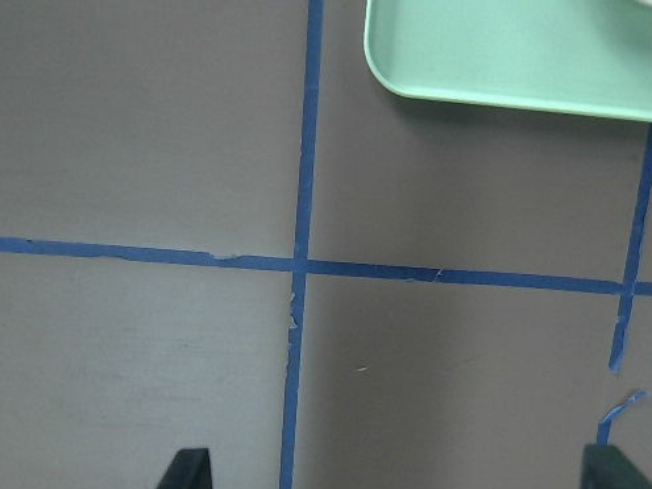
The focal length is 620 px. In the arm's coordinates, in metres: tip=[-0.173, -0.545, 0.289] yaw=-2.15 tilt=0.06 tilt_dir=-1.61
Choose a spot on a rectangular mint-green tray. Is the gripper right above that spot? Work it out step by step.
Rectangular mint-green tray: at (598, 58)
Where the gripper would land: (353, 299)
Gap right in the picture ~ 0.165 m
Gap up in the picture ~ 0.161 m
Picture right, in the arm's axes = (cos(yaw), sin(yaw)) = (cos(-2.15), sin(-2.15)) = (-0.547, -0.837)
Picture up, in the arm's axes = (-sin(yaw), cos(yaw)) = (0.837, -0.547)
Move = gap right * picture right + gap up * picture up = 0.165 * (-0.547, -0.837) + 0.161 * (0.837, -0.547) = (0.045, -0.226) m
Target = tip + move = (-0.173, -0.545) + (0.045, -0.226) = (-0.128, -0.771) m
Length of the move = sqrt(0.045**2 + (-0.226)**2) = 0.230 m
Lined up (within 0.02 m)? 0.230 >= 0.02, so no
